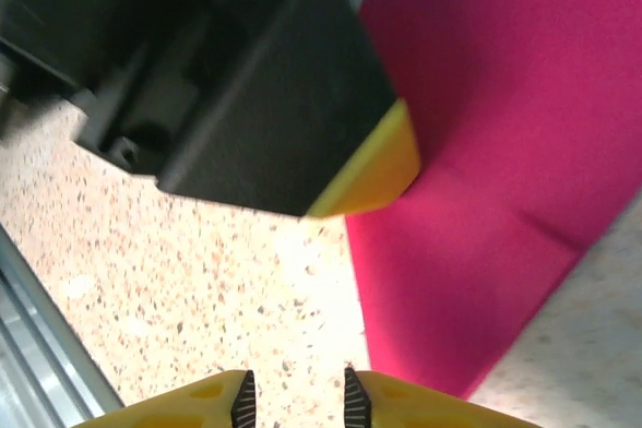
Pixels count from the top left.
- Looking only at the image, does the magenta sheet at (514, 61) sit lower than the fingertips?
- No.
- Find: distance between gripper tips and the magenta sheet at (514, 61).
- 10.3 cm.
